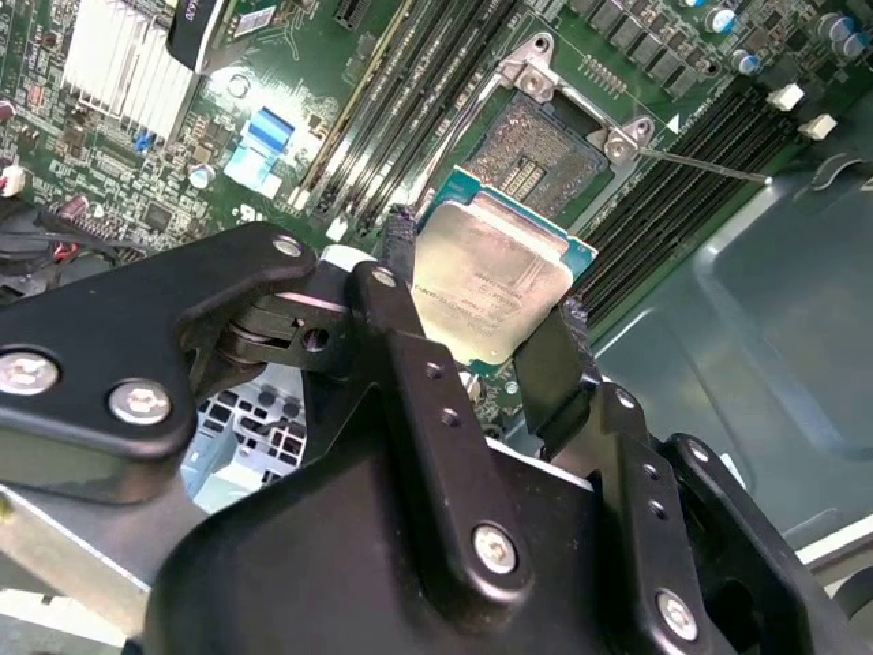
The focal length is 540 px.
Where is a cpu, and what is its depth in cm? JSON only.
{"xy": [498, 259], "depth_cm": 14.0}
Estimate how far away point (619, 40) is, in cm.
20.4
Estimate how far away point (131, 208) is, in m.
0.256
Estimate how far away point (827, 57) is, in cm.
20.9
